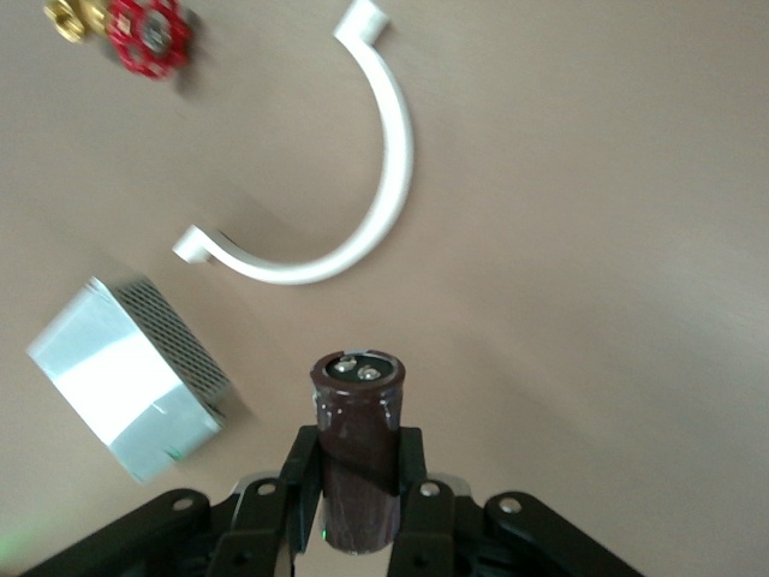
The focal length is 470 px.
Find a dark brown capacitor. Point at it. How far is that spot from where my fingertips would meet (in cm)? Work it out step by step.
Where the fingertips would meet: at (359, 469), depth: about 16.4 cm
Dark brown capacitor: at (359, 415), depth: about 13.8 cm
Forward = object depth - fingertip depth = 13.8 - 16.4 = -2.6 cm
Right of the fingertips: about 0.2 cm
Down from the fingertips: about -2.6 cm
Straight-line distance = sqrt(forward^2 + right^2 + down^2) = sqrt((-2.6)^2 + 0.2^2 + (-2.6)^2) = 3.7 cm
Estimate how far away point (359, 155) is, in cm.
29.1
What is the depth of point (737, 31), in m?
0.23
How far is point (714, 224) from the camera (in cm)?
25.7
